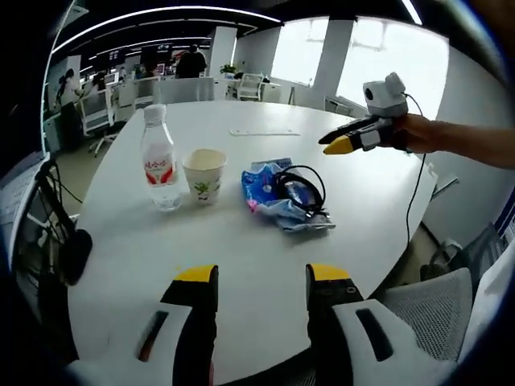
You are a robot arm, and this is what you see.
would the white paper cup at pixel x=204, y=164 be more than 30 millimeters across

Yes

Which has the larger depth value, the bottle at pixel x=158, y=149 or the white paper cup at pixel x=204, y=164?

white paper cup

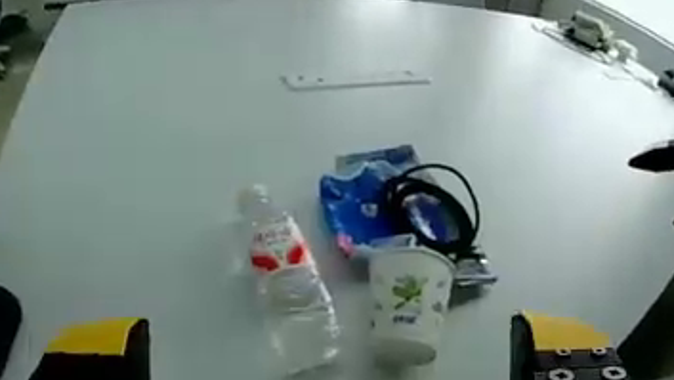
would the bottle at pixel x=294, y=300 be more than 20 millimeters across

Yes

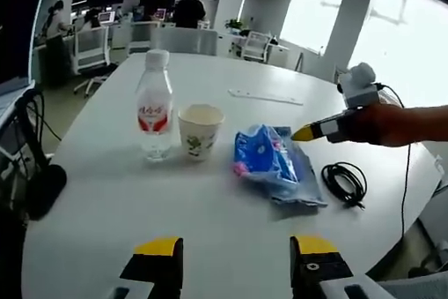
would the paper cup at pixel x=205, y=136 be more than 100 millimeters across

No

